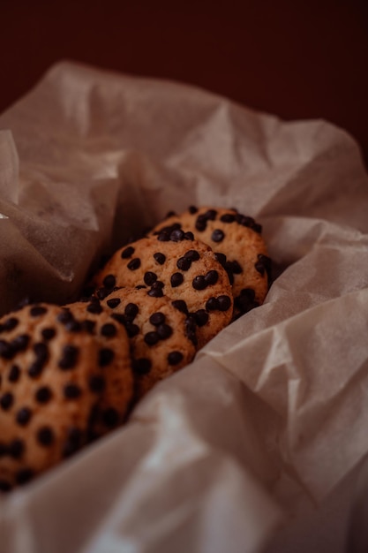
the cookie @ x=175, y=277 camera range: 38.6 cm.
